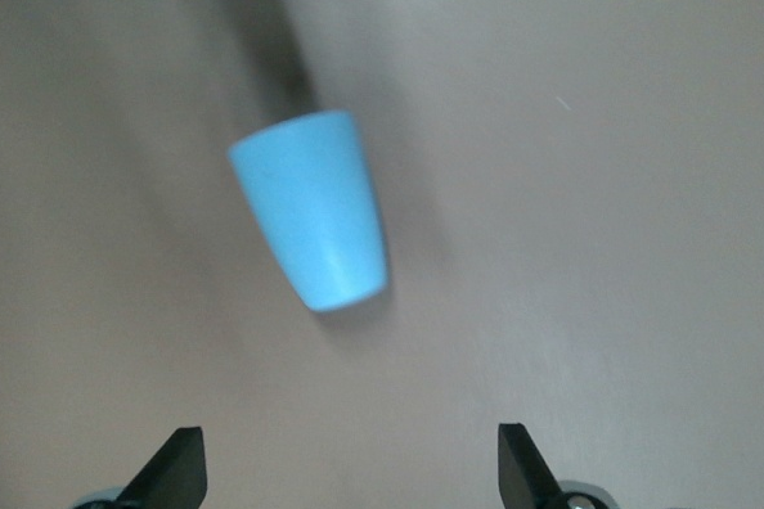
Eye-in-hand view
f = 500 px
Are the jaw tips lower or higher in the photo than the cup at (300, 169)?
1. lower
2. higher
1. lower
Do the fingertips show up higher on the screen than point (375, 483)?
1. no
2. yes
2. yes
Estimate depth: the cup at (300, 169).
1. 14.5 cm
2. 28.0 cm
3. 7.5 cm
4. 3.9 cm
2. 28.0 cm
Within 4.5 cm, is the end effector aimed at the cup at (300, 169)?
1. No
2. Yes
1. No
